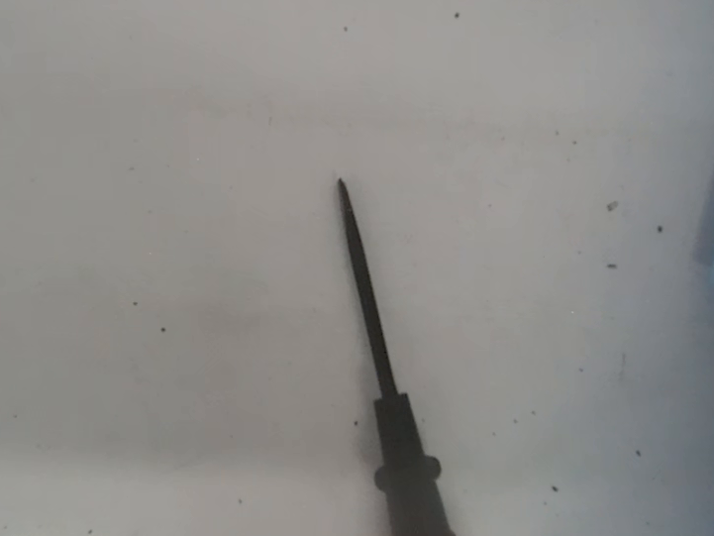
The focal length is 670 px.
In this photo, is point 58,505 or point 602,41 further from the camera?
point 602,41

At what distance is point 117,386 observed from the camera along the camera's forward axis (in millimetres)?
154

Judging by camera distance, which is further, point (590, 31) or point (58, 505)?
point (590, 31)

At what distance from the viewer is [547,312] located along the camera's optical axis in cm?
16.7

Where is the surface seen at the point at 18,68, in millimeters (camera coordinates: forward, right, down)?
(159, -85, -46)

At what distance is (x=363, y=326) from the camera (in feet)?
0.531

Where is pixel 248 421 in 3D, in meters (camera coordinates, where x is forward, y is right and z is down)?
(0.157, -0.027, 0.034)

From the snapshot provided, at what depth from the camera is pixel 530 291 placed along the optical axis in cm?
16.7

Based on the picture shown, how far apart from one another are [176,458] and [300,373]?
3.5cm

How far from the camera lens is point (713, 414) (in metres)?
0.169

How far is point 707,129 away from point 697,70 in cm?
1.4

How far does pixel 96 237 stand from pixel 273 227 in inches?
1.71

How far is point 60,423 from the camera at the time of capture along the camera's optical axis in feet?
0.499

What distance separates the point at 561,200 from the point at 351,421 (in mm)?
72

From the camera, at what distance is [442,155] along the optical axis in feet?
0.550

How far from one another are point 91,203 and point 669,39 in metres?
0.149

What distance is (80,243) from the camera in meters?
0.157

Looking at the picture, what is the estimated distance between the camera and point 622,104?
17.3 centimetres

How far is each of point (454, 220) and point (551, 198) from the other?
0.080ft

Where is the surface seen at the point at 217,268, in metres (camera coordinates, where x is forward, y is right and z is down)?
(0.159, -0.035, 0.000)
